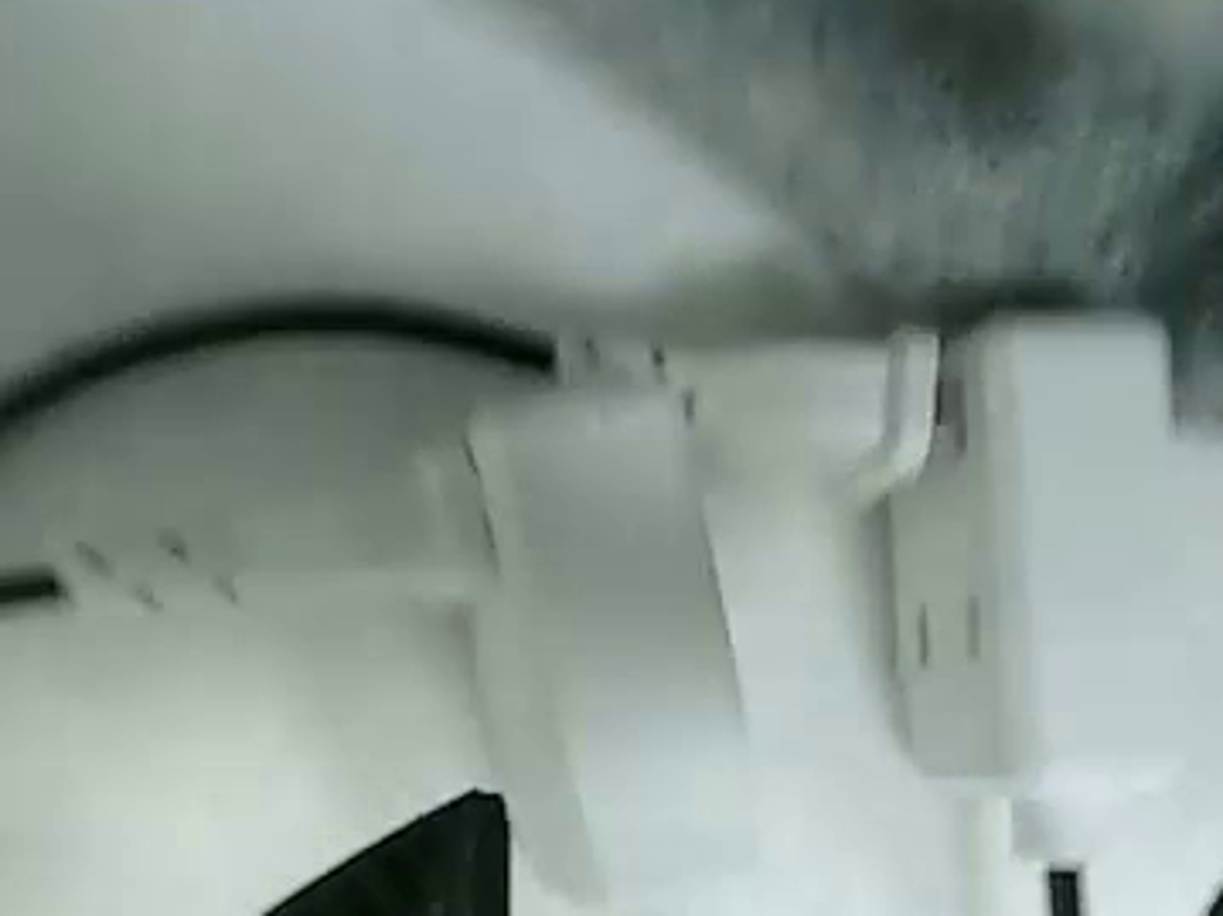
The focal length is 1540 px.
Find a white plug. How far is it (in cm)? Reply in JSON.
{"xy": [1037, 536], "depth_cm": 17.6}
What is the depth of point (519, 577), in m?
0.162
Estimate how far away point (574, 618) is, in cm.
16.2
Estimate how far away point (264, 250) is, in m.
0.174
